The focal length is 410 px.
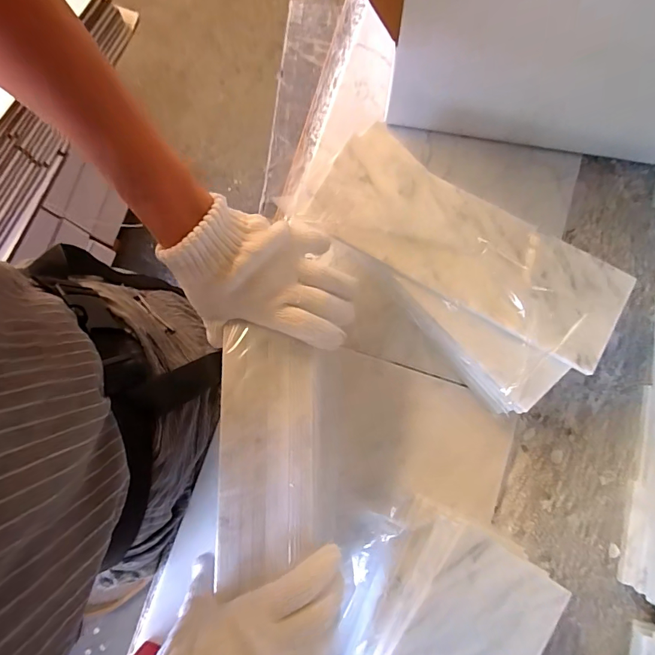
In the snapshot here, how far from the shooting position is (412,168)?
16.23 inches

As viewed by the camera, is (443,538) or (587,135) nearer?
(443,538)

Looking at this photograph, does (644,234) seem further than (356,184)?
Yes

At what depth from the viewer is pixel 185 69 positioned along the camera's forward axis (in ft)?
4.738

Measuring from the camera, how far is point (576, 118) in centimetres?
42.9

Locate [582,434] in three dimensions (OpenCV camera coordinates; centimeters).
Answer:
(27.6, 11.6, 44.8)

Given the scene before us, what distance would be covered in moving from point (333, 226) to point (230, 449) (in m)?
0.222

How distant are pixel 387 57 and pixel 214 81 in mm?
1165

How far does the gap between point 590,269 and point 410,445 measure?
0.242m

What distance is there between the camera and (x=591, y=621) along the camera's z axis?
0.417m

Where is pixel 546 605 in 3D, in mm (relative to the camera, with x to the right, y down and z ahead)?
(181, 229, 342)

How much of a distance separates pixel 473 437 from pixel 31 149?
0.863m

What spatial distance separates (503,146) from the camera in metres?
0.487

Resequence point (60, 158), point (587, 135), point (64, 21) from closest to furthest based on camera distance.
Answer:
point (64, 21), point (587, 135), point (60, 158)

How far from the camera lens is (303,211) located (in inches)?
15.74

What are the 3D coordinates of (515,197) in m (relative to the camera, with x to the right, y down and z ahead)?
(0.220, -0.152, 0.485)

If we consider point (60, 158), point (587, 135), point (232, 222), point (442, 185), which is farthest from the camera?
point (60, 158)

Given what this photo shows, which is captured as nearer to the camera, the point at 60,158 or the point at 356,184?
the point at 356,184

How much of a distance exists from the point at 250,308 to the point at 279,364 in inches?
2.24

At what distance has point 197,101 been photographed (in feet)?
4.924

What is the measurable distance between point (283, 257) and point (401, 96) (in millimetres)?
262

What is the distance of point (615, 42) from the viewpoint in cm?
32.8

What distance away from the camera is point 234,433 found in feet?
1.136
